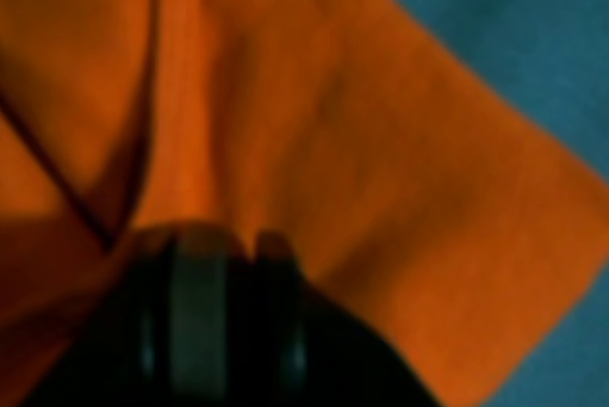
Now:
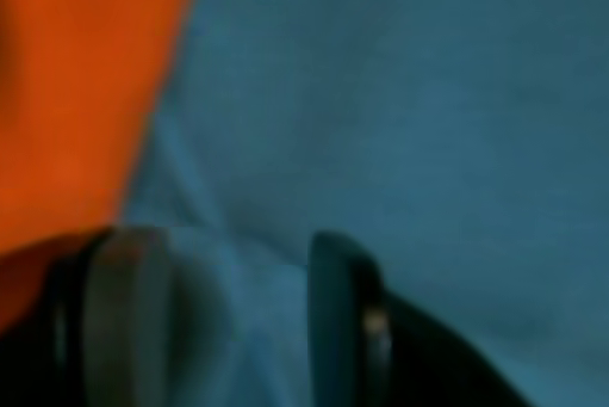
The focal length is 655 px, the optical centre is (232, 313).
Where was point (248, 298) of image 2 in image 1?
out of view
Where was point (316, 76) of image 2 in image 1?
[581, 369]
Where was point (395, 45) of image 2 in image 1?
out of view
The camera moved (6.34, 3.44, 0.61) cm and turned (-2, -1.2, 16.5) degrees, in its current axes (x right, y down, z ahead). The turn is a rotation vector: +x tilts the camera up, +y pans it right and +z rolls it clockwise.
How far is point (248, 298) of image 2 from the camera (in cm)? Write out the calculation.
Same point in image 1: out of view, so can't triangulate
Depth ≈ 14.4 cm
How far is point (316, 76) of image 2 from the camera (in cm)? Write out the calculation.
Same point in image 1: (581, 369)
Lens distortion: small
Corrected for the turn = (581, 369) rotated by (2, 1.2, -16.5) degrees = (597, 242)
Shift in x = 597 - 316 = 281 px
Pixels from centre = 597 - 232 = 365 px
Depth = (focal length × move right - pixels from centre × move ahead) / shift = (655 × 6.34 - 365 × 0.61) / 281 = (4152.7 - 222.65) / 281 = 3930.05 / 281 = 14.0 cm
